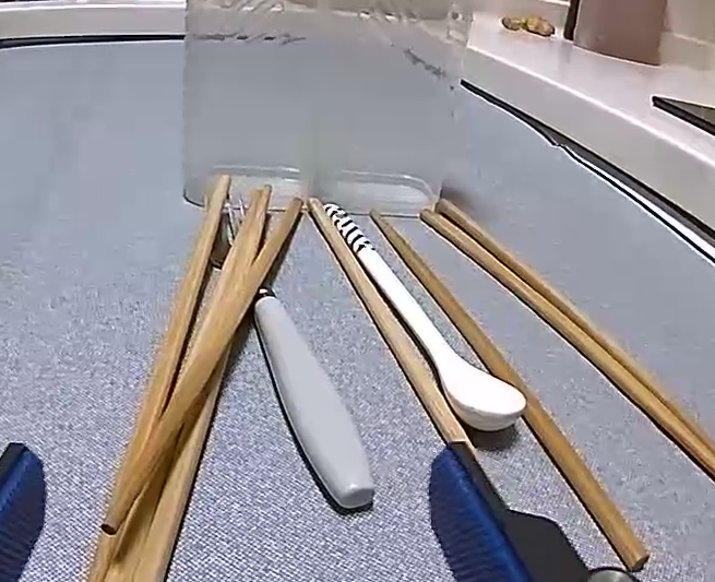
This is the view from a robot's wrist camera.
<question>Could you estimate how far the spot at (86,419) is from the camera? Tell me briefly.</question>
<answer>The spot at (86,419) sits 7.5 in from the camera.</answer>
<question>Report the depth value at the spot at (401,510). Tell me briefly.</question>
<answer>The spot at (401,510) is at a depth of 7.2 in.</answer>
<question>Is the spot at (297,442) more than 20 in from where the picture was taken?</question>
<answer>no</answer>
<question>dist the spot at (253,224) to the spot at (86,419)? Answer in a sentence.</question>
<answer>A straight line from the spot at (253,224) to the spot at (86,419) would be 5.4 in long.</answer>
